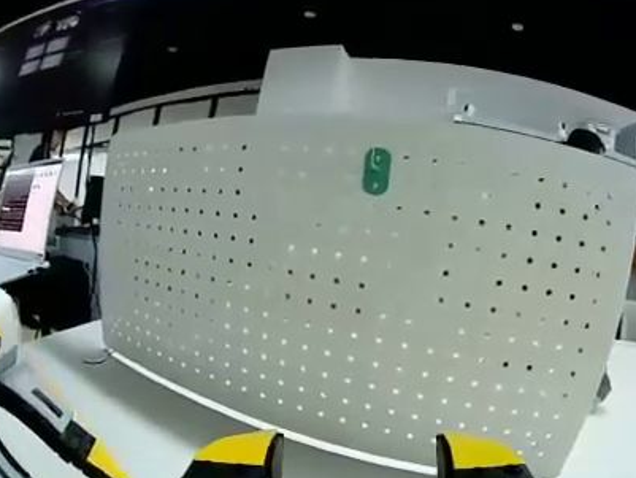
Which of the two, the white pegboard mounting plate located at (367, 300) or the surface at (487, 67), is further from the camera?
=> the surface at (487, 67)
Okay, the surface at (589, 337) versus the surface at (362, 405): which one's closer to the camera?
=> the surface at (589, 337)
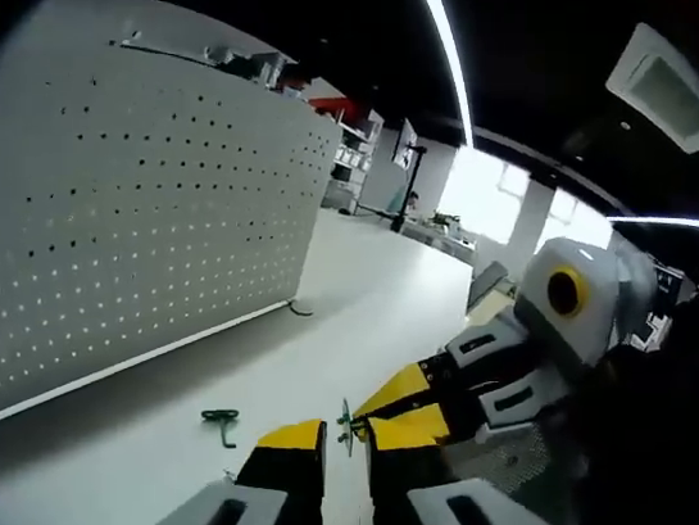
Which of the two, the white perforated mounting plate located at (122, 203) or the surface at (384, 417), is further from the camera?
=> the white perforated mounting plate located at (122, 203)
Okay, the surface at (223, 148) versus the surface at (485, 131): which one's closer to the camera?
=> the surface at (223, 148)
